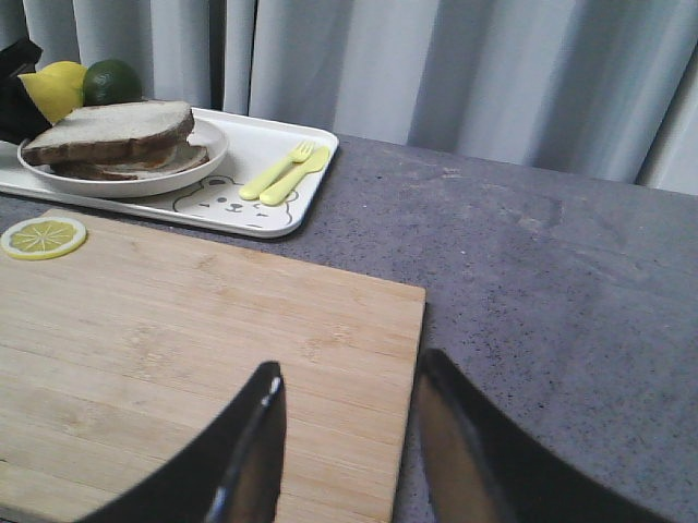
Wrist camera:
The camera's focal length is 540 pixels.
How much farther pixel 447,114 is than pixel 422,264 from the camera: 236 millimeters.
In the comparison between pixel 488,489 and pixel 132,453, the closer to the camera is pixel 488,489.
Pixel 350,283 has a depth from the camera of 417 millimeters.
Pixel 494,282 has a depth from the camera of 471 millimeters.
The z-distance from the camera to pixel 488,305 is 442 millimeters.
The vector from pixel 350,283 to pixel 132,453 has a length of 196 millimeters.
